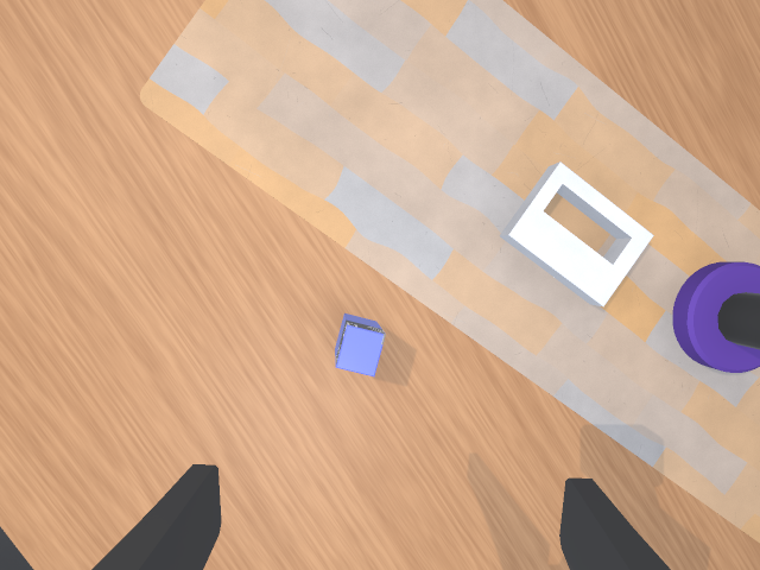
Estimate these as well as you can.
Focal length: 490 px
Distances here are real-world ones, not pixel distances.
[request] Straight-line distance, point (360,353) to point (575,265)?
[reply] 18 cm
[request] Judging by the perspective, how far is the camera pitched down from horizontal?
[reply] 83°
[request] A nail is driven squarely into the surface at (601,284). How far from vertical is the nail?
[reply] 0°
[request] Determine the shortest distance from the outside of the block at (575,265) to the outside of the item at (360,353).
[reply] 12 cm
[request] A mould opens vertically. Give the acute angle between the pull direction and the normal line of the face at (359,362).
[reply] 0°
